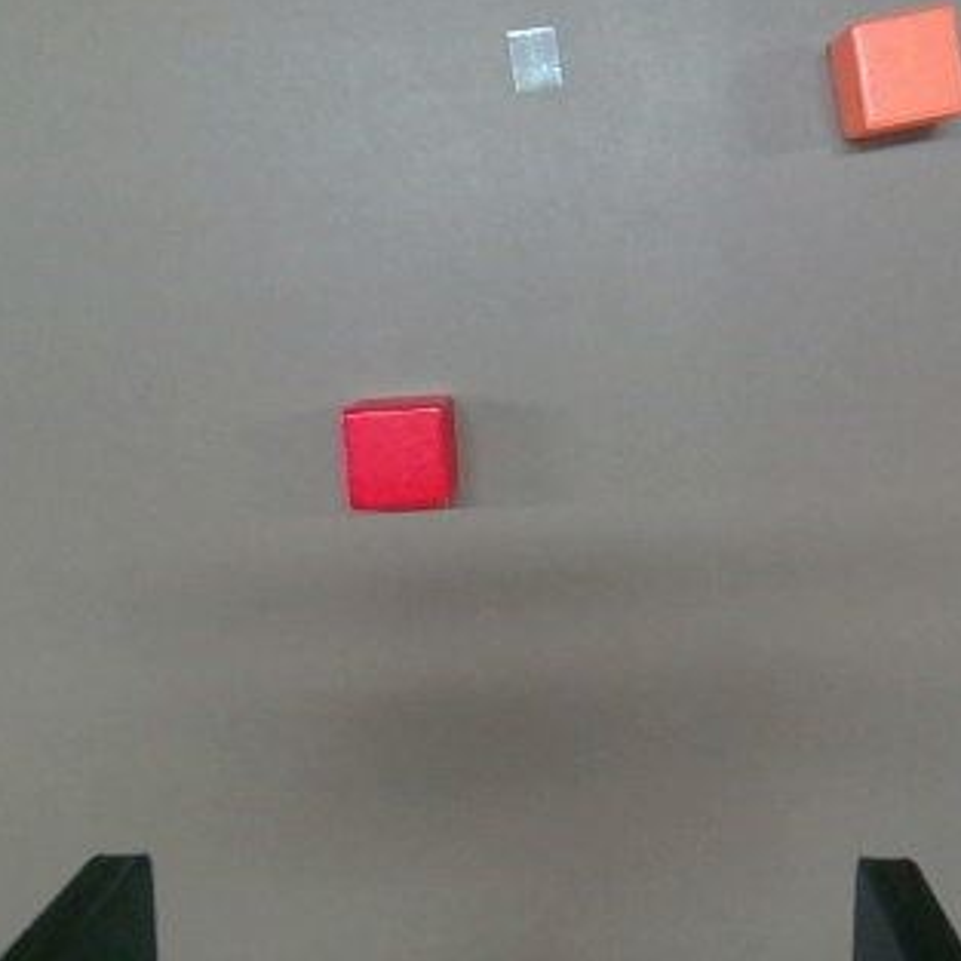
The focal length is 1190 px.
Width across the small matte deep-red cube seen at (400, 440), please. Measure in centimeters. A rough figure will do. Just the number.
Answer: 5
Range to the small white scrap? Measure in centimeters. A rough figure will do. Just the number.
Answer: 59
Checking: how far is the red block seen at (898, 62) from the small matte deep-red cube seen at (400, 440)? Measure in centimeters. A rough figure will do. Just the number.
Answer: 29
